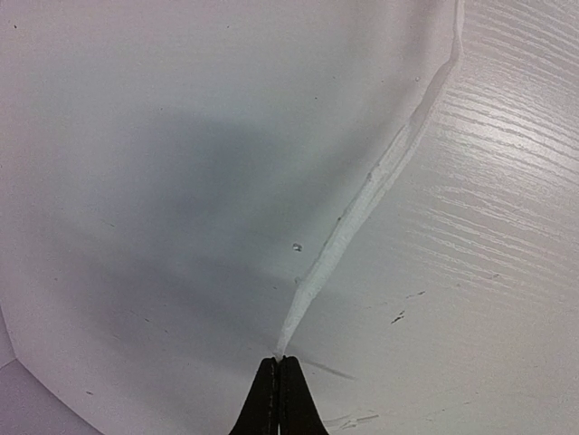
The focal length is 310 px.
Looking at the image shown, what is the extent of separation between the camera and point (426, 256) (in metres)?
0.130

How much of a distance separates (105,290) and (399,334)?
7.78 inches

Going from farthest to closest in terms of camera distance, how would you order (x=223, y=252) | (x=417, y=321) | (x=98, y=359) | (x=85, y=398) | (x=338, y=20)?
(x=85, y=398), (x=98, y=359), (x=223, y=252), (x=417, y=321), (x=338, y=20)

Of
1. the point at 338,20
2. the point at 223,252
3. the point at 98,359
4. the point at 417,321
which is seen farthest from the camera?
the point at 98,359

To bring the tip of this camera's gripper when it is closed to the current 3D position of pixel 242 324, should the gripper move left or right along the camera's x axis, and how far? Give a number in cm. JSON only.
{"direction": "left", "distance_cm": 2.1}

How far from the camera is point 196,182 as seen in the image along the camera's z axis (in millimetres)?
155

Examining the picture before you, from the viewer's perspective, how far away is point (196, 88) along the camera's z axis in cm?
14.3

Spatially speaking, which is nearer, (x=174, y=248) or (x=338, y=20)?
(x=338, y=20)

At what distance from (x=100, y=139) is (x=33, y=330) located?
10.71 inches

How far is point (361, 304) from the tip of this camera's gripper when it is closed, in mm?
66

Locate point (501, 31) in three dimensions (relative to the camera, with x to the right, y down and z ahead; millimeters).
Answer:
(99, -81, 97)

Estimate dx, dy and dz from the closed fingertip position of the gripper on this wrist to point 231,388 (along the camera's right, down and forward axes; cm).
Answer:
(-3.3, 6.5, 9.0)

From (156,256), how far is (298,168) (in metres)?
0.101

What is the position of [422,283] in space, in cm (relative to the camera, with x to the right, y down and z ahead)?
(6.7, 3.3, 13.3)

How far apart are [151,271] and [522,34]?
0.782ft

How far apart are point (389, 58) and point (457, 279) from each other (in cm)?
10.6

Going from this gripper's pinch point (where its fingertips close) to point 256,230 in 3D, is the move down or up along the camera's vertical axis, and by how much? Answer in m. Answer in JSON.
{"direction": "up", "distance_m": 0.044}

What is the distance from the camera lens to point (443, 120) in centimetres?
11.6

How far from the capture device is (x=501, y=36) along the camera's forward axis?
0.321 feet

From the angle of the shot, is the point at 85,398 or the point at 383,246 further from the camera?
the point at 85,398

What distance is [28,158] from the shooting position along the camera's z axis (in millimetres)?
198

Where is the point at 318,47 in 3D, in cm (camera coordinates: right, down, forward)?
(1.7, -7.3, 12.3)

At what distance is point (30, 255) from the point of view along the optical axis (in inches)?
8.89

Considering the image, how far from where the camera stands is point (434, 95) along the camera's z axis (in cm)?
11.4

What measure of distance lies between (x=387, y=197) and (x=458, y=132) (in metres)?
0.043

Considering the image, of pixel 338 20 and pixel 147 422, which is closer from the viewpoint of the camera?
pixel 338 20

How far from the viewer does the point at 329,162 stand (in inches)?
5.28
